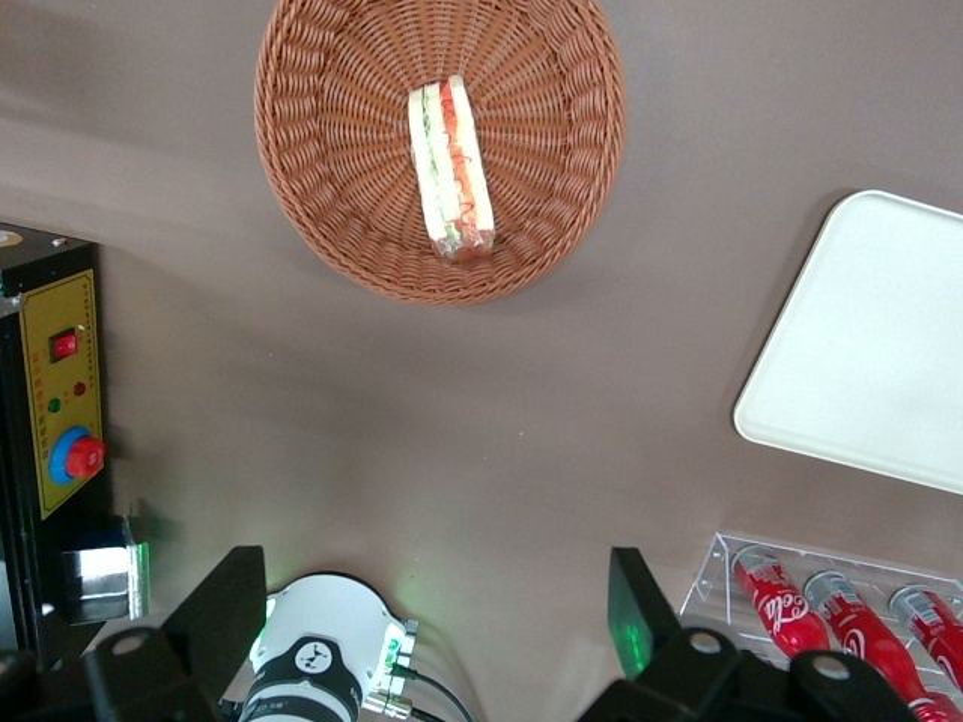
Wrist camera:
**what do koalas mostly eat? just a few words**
eucalyptus leaves

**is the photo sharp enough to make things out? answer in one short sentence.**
yes, it's fairly clear, though a little soft and grainy.

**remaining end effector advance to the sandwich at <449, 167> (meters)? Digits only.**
0.305

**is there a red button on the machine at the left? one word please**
yes

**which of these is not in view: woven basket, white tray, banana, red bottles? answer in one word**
banana

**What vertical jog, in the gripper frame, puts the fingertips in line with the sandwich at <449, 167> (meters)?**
0.156 up

